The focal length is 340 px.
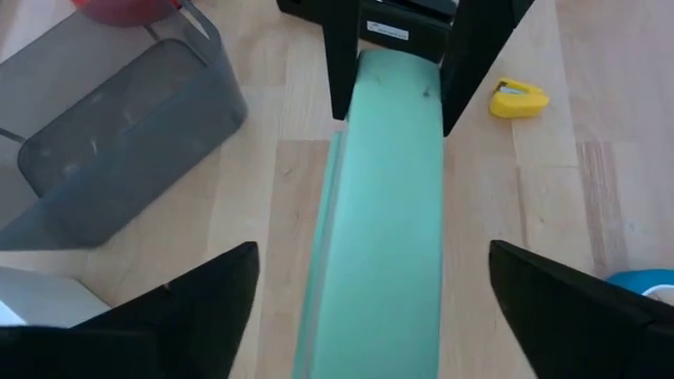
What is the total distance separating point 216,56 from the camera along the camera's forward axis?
0.701ft

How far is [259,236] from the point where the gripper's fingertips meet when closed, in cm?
16.7

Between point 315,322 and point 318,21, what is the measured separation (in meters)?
0.296

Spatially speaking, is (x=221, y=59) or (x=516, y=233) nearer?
(x=221, y=59)

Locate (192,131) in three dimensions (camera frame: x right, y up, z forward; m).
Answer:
(-0.105, 0.044, 0.242)

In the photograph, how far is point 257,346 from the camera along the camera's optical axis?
0.238 metres

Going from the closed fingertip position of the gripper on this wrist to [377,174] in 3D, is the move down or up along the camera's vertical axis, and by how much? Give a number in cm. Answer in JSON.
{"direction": "up", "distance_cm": 2.4}

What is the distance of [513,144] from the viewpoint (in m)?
0.267

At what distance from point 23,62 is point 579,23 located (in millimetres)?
450

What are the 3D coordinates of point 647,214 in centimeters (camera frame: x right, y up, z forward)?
(22.4, -1.5, 24.5)

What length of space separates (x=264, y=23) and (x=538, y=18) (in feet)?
0.804

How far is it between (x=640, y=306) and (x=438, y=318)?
0.122ft

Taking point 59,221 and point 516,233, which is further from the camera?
point 516,233

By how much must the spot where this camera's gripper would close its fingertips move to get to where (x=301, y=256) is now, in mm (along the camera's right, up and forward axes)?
(-38, -28, 144)

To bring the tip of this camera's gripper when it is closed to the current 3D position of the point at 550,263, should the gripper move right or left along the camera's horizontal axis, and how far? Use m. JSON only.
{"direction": "right", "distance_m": 0.043}

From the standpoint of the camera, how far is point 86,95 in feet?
0.986

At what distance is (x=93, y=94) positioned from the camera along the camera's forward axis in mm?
301

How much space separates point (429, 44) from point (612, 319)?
0.261 m

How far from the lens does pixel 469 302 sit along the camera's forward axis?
23.7cm

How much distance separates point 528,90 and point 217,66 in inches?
8.94

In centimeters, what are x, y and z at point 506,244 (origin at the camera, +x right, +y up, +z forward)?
(4.9, -1.5, 10.0)

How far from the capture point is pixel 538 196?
25.4 cm

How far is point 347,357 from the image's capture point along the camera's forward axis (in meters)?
0.069

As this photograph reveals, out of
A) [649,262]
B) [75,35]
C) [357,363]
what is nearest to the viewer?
[357,363]

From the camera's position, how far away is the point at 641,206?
0.247 m

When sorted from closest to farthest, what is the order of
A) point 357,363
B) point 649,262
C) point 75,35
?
1. point 357,363
2. point 649,262
3. point 75,35
